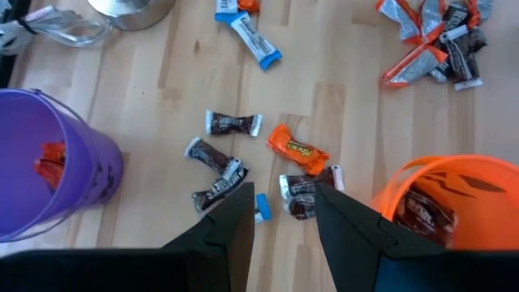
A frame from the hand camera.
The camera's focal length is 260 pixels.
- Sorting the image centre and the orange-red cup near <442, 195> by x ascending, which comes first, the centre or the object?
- The centre
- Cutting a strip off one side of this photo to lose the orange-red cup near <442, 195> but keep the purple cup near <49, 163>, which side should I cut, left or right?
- Right
